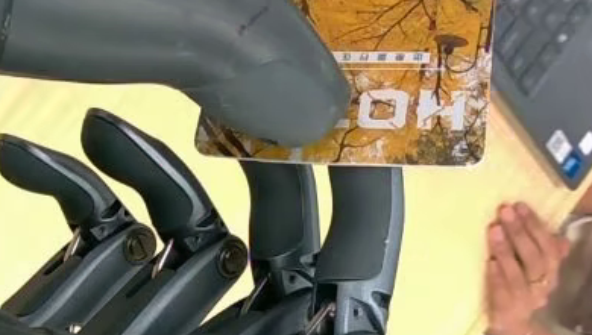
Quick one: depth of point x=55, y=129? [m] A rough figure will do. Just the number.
0.34
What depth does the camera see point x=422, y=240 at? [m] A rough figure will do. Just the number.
0.47
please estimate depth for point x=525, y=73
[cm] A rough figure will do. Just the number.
47
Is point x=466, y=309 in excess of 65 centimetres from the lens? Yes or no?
No.
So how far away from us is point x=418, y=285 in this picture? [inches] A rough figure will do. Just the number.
19
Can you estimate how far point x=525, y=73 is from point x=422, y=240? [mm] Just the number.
143
